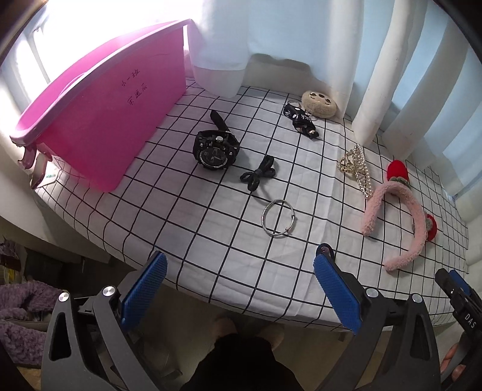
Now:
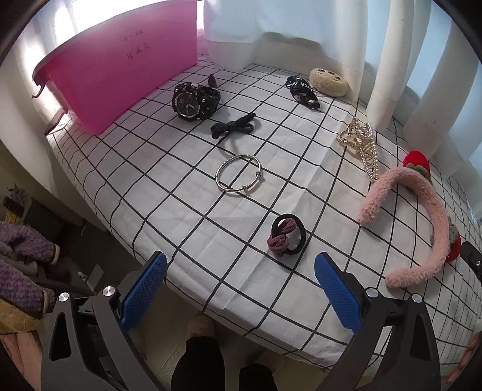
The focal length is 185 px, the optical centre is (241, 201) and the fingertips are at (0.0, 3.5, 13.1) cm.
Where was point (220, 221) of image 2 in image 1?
[277, 259]
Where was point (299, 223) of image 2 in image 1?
[329, 247]
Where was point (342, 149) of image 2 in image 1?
[343, 175]
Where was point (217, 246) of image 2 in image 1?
[281, 277]
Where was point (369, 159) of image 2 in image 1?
[362, 178]
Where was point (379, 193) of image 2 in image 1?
[374, 210]
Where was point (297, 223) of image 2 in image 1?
[327, 247]
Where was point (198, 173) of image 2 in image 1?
[246, 224]
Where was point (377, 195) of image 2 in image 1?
[373, 212]
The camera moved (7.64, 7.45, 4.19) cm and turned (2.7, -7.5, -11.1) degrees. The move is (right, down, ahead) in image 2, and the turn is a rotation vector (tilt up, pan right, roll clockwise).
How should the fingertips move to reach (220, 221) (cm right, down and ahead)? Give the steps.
Match in image 1: (277, 259)
Lens distortion: small
Corrected for the turn = (277, 259) rotated by (-2.7, 7.5, 11.1) degrees = (290, 279)
Disparity in x = 290 - 220 = 70 px
Pixels from centre = 290 - 241 = 49 px
Depth = (focal length * move right - pixels from centre * move ahead) / disparity = (185 * 7.64 - 49 * 4.19) / 70 = (1413.4 - 205.31) / 70 = 1208.09 / 70 = 17.3 cm
Right of the camera = (x - centre x) * depth / focal length = (220 - 241) * 17.3 / 185 = -2.0 cm
Down from the camera = (y - centre y) * depth / focal length = (221 - 201) * 17.3 / 185 = 1.9 cm
Offset = (right, down, depth) - fingertips = (-2.0, 1.9, 17.3) - (0.0, 3.5, 13.1) = (-2.0, -1.6, 4.2) cm
Between the fingers? no
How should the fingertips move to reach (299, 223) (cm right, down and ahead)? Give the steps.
Match in image 1: (329, 247)
Lens distortion: too large to triangulate
Depth by eye ~ 15.7 cm
Right of the camera ~ 5.1 cm
Down from the camera ~ 2.0 cm
Offset = (right, down, depth) - fingertips = (5.1, 2.0, 15.7) - (0.0, 3.5, 13.1) = (5.1, -1.5, 2.6) cm
Between the fingers? no
